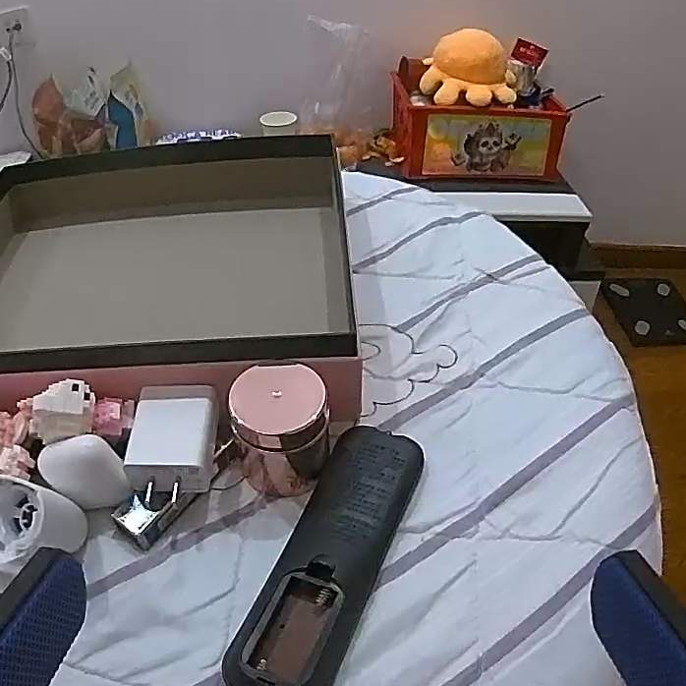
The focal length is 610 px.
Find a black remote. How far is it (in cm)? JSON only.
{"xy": [288, 649], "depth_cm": 21.9}
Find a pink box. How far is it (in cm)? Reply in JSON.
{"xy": [196, 262], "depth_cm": 39.8}
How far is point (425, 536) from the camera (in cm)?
26.1
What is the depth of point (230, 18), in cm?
100.4
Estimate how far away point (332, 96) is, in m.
1.069
